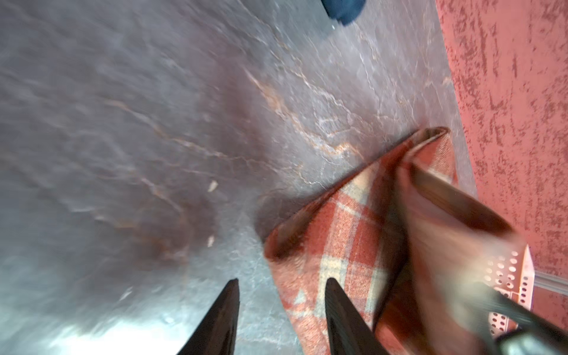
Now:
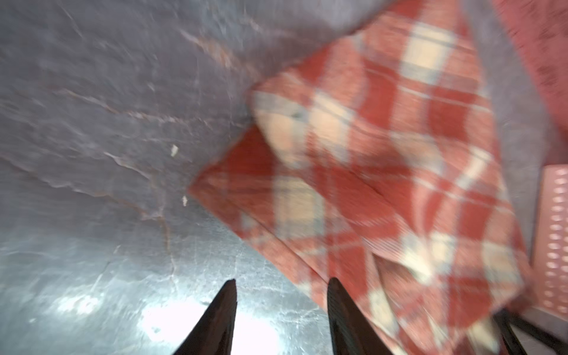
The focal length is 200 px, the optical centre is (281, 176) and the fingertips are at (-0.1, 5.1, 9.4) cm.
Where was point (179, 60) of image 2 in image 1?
[237, 97]
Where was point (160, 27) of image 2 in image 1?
[228, 60]
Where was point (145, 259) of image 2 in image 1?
[157, 305]
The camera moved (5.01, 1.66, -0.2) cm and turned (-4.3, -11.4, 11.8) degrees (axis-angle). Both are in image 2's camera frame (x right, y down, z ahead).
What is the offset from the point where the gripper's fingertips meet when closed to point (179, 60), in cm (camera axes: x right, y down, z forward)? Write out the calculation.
In image 1: (237, 97)
Lens distortion: small
Without the rotation = (237, 97) rotated by (4.3, 11.4, -11.8) degrees = (260, 89)
Disparity in x = 260 − 179 = 81 px
Pixels from centre = 260 − 281 = -21 px
Depth = (focal length × move right − pixels from centre × move ahead) / disparity = (200 × 5.01 − (-21) × (-0.2)) / 81 = (1002 − 4.2) / 81 = 997.8 / 81 = 12.3 cm
Right of the camera ≈ -6.3 cm
Down from the camera ≈ -6.7 cm
Offset = (right, down, depth) − fingertips = (-6.3, -6.7, 12.3) − (-0.1, 5.1, 9.4) = (-6.2, -11.8, 2.9) cm
If I closed now, would that point be between the fingertips? no
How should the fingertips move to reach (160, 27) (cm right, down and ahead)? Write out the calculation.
In image 1: (228, 60)
Lens distortion: small
Without the rotation = (228, 60) rotated by (4.3, 11.4, -11.8) degrees = (243, 54)
Disparity in x = 243 − 160 = 83 px
Pixels from centre = 243 − 281 = -38 px
Depth = (focal length × move right − pixels from centre × move ahead) / disparity = (200 × 5.01 − (-38) × (-0.2)) / 83 = (1002 − 7.6) / 83 = 994.4 / 83 = 12.0 cm
Right of the camera ≈ -7.3 cm
Down from the camera ≈ -8.4 cm
Offset = (right, down, depth) − fingertips = (-7.3, -8.4, 12.0) − (-0.1, 5.1, 9.4) = (-7.2, -13.5, 2.6) cm
If I closed now, would that point be between the fingertips? no
